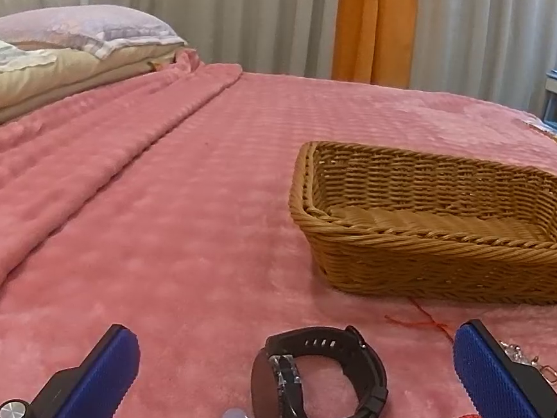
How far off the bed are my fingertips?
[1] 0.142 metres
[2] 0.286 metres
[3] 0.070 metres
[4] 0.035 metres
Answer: [3] 0.070 metres
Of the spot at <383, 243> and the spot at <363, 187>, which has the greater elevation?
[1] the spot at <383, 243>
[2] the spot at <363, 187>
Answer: [1] the spot at <383, 243>
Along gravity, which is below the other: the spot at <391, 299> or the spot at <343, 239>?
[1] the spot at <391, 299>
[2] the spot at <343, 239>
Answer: [1] the spot at <391, 299>
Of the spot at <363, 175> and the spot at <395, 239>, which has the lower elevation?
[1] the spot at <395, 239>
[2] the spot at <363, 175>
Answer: [2] the spot at <363, 175>
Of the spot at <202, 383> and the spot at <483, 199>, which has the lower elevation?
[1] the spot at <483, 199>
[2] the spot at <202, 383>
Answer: [2] the spot at <202, 383>
